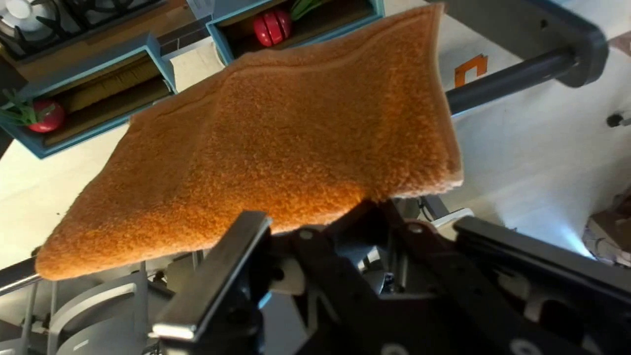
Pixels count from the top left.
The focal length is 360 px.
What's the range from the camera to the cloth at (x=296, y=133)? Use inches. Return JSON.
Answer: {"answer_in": 7.0}
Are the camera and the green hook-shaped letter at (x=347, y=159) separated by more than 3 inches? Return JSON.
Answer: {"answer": null}
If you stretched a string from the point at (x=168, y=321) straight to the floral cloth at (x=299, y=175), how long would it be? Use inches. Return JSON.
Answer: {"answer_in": null}
